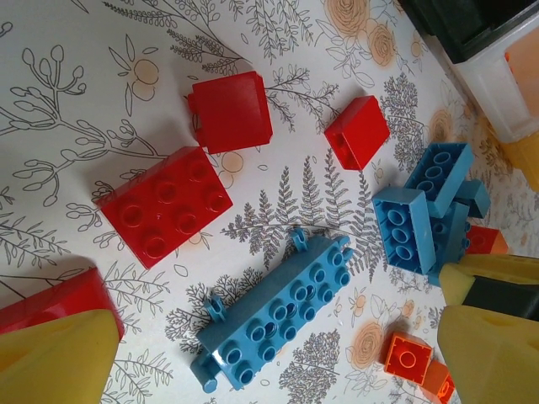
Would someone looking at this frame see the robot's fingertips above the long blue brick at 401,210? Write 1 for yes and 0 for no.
0

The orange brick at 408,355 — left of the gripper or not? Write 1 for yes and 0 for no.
0

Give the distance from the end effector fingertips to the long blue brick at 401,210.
16.8 cm

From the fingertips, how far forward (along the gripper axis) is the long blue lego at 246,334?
5.2 cm

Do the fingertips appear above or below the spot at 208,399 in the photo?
Above

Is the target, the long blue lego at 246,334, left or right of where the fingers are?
Left

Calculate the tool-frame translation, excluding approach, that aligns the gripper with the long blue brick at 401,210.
8.9 cm right and 3.5 cm down

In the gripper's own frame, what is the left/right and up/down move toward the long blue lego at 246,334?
1.5 cm left and 6.3 cm down

